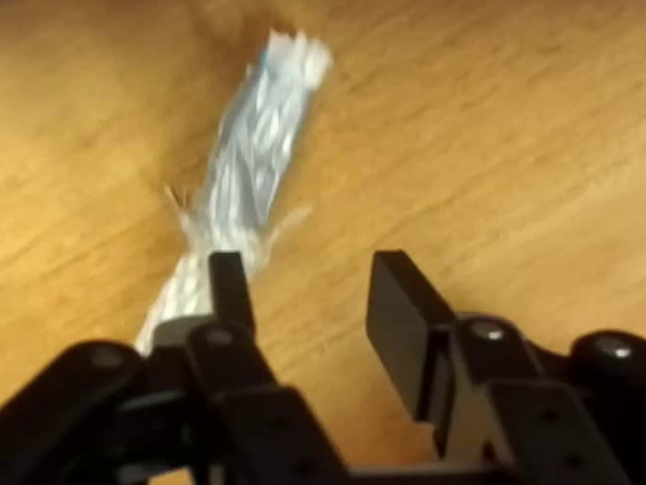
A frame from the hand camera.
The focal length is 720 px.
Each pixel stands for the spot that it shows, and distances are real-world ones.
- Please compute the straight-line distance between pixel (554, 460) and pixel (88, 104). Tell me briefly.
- Roughly 16.8 cm.
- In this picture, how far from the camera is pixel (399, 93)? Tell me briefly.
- Depth: 23.7 cm.
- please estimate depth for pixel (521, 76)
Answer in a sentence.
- The camera is 24.5 cm from pixel (521, 76).
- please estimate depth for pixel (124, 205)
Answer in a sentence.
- I'd say 21.8 cm.
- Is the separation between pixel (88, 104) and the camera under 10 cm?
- No
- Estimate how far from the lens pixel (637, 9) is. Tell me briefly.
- 24.9 cm from the camera.
